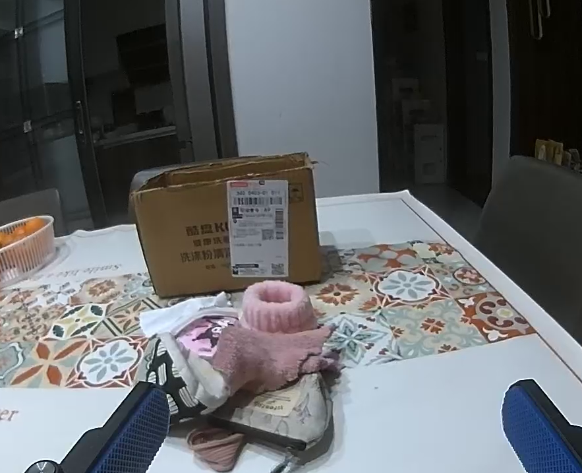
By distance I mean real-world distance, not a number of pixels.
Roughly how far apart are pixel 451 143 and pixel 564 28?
1.58 m

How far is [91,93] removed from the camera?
138.65 inches

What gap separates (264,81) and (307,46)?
0.22 meters

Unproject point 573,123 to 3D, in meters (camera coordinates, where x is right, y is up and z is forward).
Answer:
(1.965, 0.847, 2.300)

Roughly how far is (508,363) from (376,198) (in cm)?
57.7

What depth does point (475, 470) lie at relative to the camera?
0.23m

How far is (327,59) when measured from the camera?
5.061 feet

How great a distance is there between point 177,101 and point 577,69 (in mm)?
2601

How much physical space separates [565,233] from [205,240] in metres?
0.48

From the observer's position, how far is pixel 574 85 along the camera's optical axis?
2199 millimetres

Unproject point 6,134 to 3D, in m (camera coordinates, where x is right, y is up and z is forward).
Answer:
(-1.503, 0.553, 1.700)

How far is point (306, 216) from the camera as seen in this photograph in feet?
1.63

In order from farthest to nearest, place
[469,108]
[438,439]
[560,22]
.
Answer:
[469,108] → [560,22] → [438,439]

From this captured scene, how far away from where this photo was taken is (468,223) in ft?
8.88

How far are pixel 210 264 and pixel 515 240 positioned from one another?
456 mm

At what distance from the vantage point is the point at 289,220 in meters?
0.50

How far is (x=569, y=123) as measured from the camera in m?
2.30

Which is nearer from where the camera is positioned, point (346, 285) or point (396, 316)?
point (396, 316)

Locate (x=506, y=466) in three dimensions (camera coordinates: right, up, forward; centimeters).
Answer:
(15.3, -16.6, 22.9)

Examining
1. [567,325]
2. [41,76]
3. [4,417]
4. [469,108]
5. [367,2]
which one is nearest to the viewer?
[4,417]

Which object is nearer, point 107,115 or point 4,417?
point 4,417

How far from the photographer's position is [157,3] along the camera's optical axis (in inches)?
125.97

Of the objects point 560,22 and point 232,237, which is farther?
point 560,22
